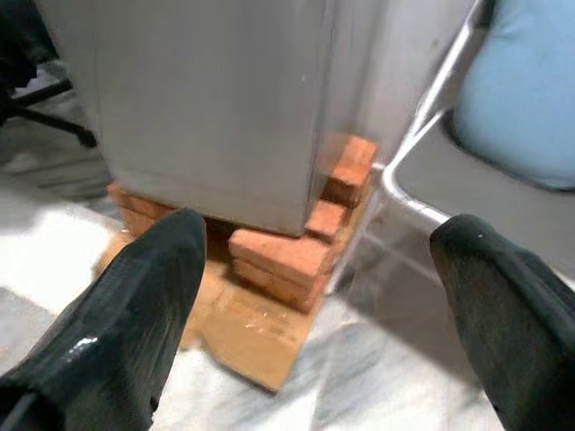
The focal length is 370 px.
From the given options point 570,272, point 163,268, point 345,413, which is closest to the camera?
point 163,268

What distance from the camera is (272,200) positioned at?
71.9 cm

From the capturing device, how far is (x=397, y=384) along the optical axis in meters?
0.791

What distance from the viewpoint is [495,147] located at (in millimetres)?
635

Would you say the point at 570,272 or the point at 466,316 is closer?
the point at 466,316

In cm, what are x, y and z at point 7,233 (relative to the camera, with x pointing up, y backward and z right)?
(-6.3, -102.5, -79.2)

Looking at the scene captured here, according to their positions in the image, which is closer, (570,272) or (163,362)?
(163,362)

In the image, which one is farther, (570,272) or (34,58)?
(34,58)

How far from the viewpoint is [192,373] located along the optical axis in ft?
2.613

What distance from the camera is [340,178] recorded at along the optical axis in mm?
909

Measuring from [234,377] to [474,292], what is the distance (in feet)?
2.652

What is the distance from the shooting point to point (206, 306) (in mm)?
891

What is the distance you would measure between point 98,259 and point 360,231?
0.697 metres

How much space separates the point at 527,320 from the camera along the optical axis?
0.065 metres

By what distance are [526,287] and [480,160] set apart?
67.8cm

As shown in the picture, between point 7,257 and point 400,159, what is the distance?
3.381 feet

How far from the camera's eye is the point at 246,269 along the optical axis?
2.790ft

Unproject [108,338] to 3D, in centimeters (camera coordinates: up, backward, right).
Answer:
(-2.0, -5.7, -2.8)

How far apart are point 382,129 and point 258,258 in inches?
20.62

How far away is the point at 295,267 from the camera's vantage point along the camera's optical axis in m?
0.755

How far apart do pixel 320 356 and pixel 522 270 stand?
82.3 cm

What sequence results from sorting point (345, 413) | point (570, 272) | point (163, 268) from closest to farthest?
point (163, 268) < point (570, 272) < point (345, 413)

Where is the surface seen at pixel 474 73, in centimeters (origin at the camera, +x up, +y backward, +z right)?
(24.1, -63.5, 32.8)
